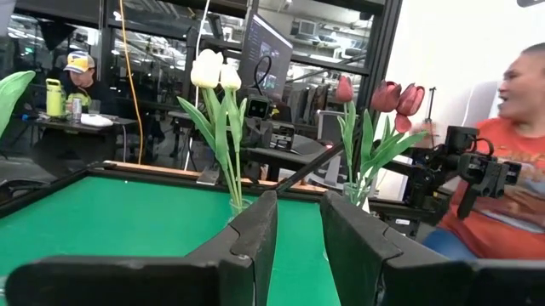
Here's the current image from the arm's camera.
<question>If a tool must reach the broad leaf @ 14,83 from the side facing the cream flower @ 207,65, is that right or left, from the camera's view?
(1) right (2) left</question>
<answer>1</answer>
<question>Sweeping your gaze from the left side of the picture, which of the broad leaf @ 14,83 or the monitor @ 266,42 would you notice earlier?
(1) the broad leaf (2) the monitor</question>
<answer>1</answer>
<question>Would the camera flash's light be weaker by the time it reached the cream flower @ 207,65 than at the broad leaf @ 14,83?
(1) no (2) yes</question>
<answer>2</answer>
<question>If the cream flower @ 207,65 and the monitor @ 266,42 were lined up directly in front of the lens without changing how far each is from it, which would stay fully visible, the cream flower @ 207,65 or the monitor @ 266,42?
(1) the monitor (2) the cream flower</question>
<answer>2</answer>
